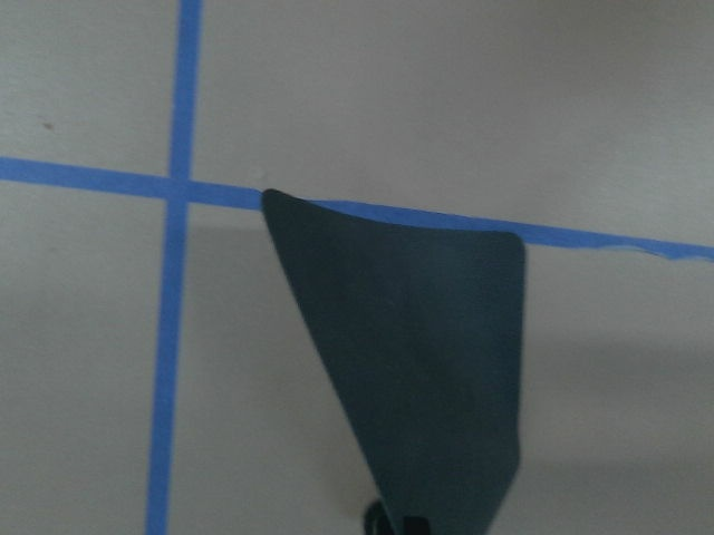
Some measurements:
[request] For this image, determine the depth of the spot at (596,25). Round it. Reply in plain English.
[reply] Seen from the camera, the spot at (596,25) lies at a depth of 27 cm.
[request] Depth to the spot at (536,314), please. Round it. Reply in plain English.
[reply] Looking through the camera, the spot at (536,314) is about 27 cm away.
[request] What depth does the camera see the spot at (541,237) at? Round it. Reply in plain English.
[reply] In camera coordinates, the spot at (541,237) has a depth of 27 cm.
[request] I want to know how far the spot at (536,314) is from the spot at (596,25). Round it. Reply in plain English.
[reply] The spot at (536,314) and the spot at (596,25) sit about 15 cm from each other.
[request] Between the spot at (702,19) and the spot at (209,416), how far is it? Round it. Reply in plain English.
[reply] The vector from the spot at (209,416) to the spot at (702,19) has a length of 33 cm.
[request] is the camera less than 46 cm away from the spot at (702,19)
(yes/no)
[reply] yes
[request] How far is the spot at (145,313) from where the picture was taken? Round it. Reply in plain English.
[reply] The scene depth at the spot at (145,313) is 24 cm.
